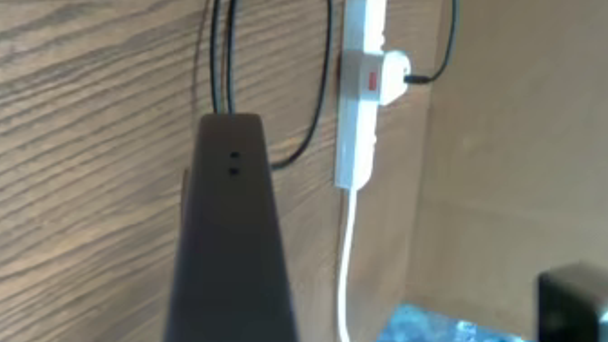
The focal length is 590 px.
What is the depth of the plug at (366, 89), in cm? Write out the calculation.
Real span ≈ 6.1 cm
Opposite edges: (341, 88), (402, 92)
Span in pixels = √((402 - 341)² + (92 - 88)²) = 61 px
Distance from the camera = focal length · real span / span in pixels = 590 · 6.1 / 61 = 59.0 cm
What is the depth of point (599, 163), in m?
0.84
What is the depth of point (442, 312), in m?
1.05
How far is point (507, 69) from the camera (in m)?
0.87
